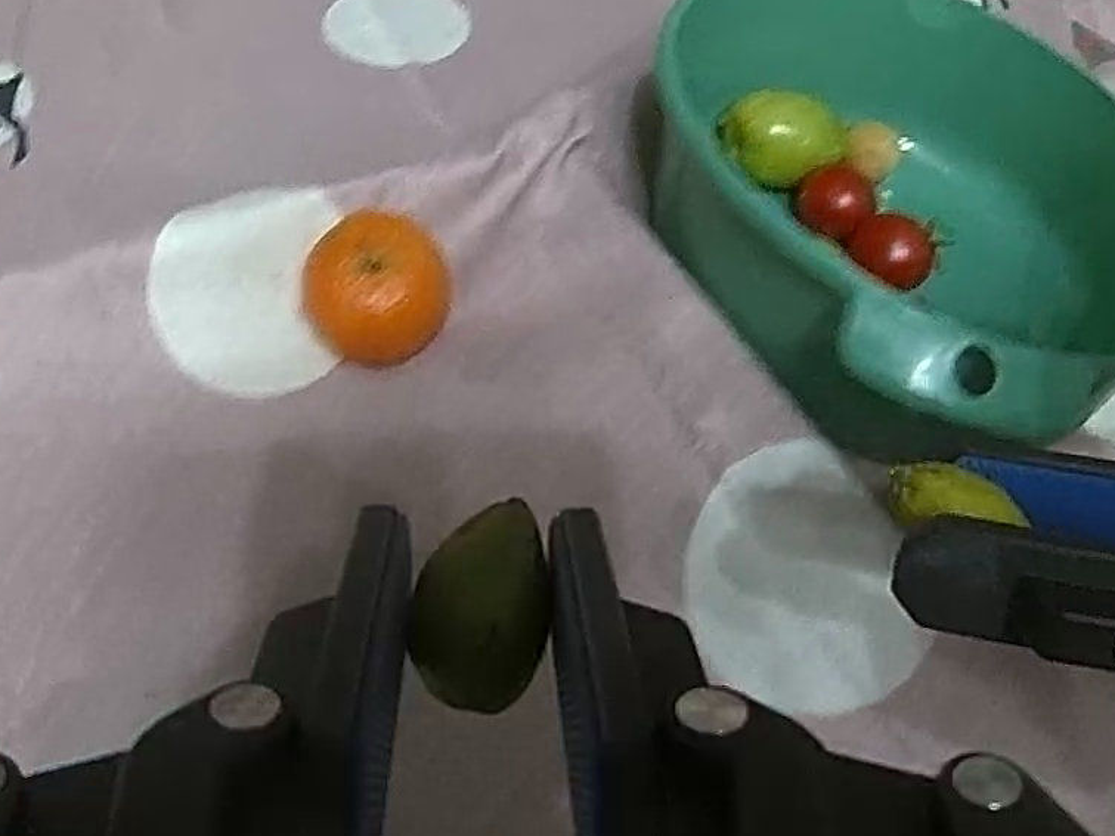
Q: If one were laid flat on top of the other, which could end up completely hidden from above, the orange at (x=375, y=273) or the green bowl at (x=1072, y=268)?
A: The orange.
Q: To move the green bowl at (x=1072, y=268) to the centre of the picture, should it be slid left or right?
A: Left.
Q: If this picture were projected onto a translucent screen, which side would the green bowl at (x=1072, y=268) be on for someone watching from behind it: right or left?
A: Left.
